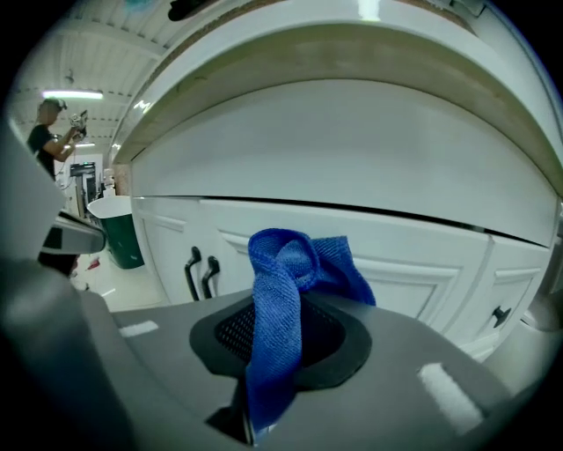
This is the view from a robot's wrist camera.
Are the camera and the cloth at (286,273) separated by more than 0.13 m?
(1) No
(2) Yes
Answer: 1
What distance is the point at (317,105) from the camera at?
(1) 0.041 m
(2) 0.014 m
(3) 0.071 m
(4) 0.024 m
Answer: 3
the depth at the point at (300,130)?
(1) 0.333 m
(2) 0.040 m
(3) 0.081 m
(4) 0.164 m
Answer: 3
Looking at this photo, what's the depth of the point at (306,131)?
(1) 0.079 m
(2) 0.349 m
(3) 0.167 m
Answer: 1
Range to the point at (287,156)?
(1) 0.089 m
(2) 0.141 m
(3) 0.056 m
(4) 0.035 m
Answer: 1
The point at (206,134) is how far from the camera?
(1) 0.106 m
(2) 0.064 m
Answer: 1
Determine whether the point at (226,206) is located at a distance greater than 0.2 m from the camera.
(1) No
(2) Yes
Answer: 1
